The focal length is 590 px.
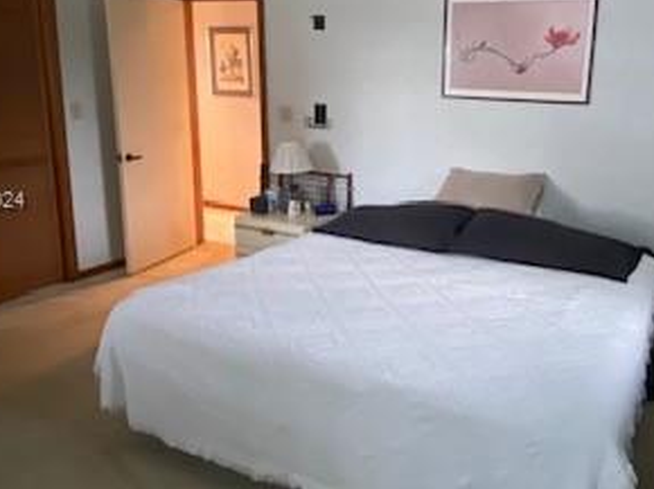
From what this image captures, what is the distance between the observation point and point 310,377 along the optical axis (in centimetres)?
194

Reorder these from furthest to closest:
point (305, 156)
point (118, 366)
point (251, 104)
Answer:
1. point (251, 104)
2. point (305, 156)
3. point (118, 366)

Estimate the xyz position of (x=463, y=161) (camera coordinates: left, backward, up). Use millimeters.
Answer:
(-876, -3567, 528)

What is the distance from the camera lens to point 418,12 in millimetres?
3504

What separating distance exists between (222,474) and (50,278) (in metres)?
2.47

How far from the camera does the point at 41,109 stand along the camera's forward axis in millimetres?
3969

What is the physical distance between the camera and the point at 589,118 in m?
3.07

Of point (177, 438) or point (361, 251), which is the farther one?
point (361, 251)

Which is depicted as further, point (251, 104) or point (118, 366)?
point (251, 104)

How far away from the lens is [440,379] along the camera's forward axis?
1.78 m

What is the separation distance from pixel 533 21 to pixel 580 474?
2.51 metres

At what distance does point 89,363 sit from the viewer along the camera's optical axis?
3.25m

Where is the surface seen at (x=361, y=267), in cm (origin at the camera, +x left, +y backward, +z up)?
(-19, -278, -10)

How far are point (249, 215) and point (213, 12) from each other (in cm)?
274

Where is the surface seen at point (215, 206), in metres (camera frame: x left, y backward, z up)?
(1.08, -6.40, 0.42)

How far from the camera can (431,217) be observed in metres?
3.14

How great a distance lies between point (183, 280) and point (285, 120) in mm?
1975

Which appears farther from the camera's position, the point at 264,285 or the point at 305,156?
the point at 305,156

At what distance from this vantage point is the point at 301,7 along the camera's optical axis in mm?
3974

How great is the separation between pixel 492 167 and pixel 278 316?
1.86 m

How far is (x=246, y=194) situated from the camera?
6.25m

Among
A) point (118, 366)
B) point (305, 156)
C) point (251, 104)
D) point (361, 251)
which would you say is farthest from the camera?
point (251, 104)

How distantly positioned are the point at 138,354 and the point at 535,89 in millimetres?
2426
